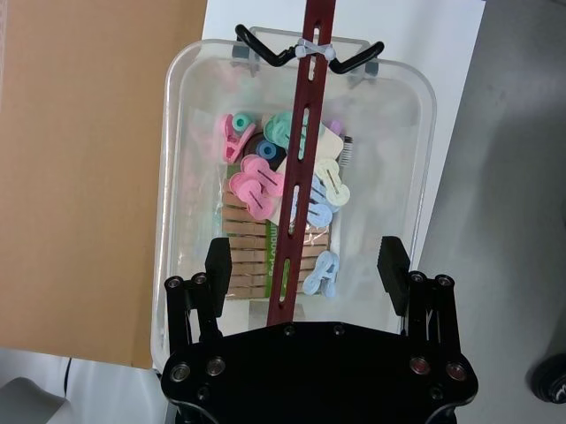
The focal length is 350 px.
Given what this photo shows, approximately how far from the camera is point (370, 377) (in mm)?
106

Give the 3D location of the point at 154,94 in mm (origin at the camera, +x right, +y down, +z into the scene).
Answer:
(-154, -142, 418)

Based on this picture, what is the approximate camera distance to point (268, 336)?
0.120 meters

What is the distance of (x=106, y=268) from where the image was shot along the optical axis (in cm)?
45.3

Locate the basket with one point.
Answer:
[178, 177]

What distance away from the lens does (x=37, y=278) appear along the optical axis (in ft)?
1.478

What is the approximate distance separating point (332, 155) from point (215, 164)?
13.2 cm

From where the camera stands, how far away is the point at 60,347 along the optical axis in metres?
0.466

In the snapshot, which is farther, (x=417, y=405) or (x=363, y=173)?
(x=363, y=173)

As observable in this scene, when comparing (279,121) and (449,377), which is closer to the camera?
(449,377)

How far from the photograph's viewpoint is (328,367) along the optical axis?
10.9 cm

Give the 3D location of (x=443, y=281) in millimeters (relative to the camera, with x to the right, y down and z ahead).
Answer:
(70, 30, 150)

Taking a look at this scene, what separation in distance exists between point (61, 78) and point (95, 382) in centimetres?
53.6

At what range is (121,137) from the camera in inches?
16.76

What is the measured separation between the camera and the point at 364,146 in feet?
1.338

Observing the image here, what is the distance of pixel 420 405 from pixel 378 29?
38.5cm

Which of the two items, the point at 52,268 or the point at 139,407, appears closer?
the point at 52,268

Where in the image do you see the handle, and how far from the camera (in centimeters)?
[355,59], 23.0 centimeters

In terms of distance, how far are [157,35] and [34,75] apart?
0.509 feet
